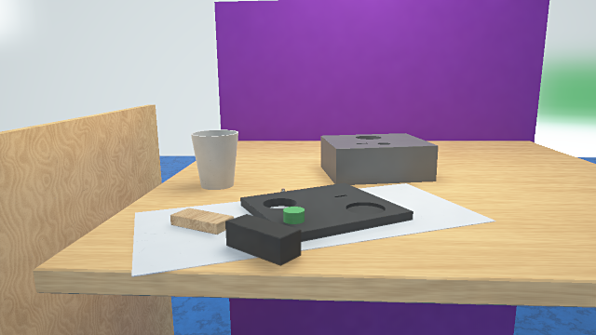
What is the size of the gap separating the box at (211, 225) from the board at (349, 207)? about 3.7 centimetres
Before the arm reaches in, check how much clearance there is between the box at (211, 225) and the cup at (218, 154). about 14.5 centimetres
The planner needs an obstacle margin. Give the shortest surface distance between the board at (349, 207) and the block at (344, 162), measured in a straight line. about 3.4 centimetres
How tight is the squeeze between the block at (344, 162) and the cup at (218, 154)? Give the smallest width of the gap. about 17.1 centimetres
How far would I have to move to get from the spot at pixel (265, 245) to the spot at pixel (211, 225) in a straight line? about 11.0 centimetres
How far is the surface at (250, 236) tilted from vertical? about 0°
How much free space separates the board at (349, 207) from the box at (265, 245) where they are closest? about 1.5 centimetres
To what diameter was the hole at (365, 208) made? about 5.5 centimetres
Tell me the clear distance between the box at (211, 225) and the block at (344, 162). about 25.6 centimetres
